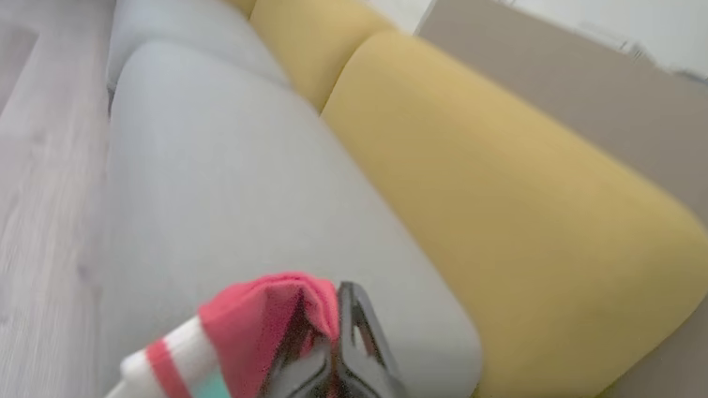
the spot at pixel (x=10, y=29) depth estimate (m)	1.74
distance camera to the spot at pixel (x=209, y=122) (m)	0.94
3D dist the spot at pixel (x=57, y=5) to the spot at pixel (x=10, y=29) (m)	0.59
depth of the spot at pixel (x=3, y=169) (m)	1.07
